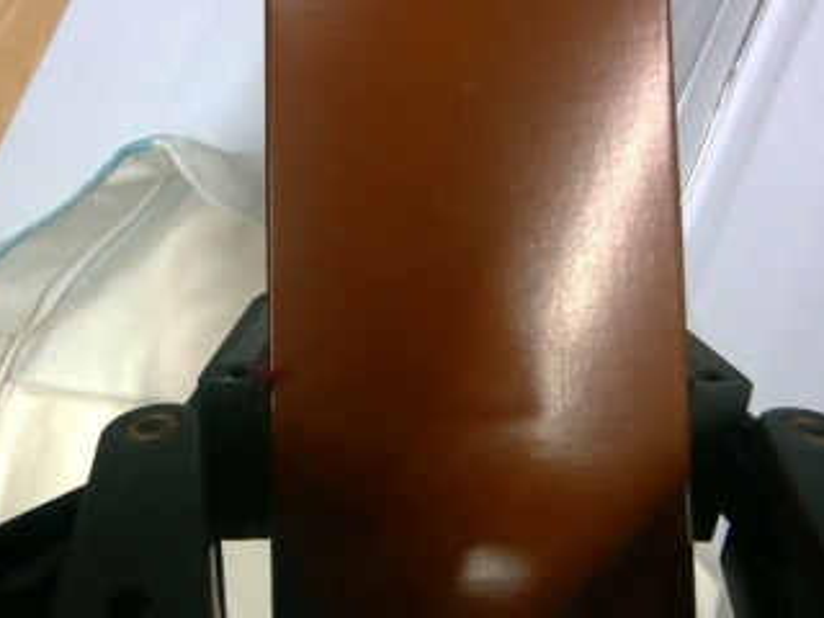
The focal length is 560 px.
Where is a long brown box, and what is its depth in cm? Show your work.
Pixel: (482, 400)
Endpoints: (273, 310), (680, 305)
Size in the image = √((680 - 273)² + (310 - 305)²) = 407 px
True size ≈ 5.4 cm
Distance = focal length · true size / size in the image = 560 · 5.4 / 407 = 7.4 cm
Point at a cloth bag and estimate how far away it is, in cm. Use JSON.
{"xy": [83, 315], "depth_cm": 23.8}
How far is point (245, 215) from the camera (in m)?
0.17
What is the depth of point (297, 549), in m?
0.07
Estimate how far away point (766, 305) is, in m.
0.25
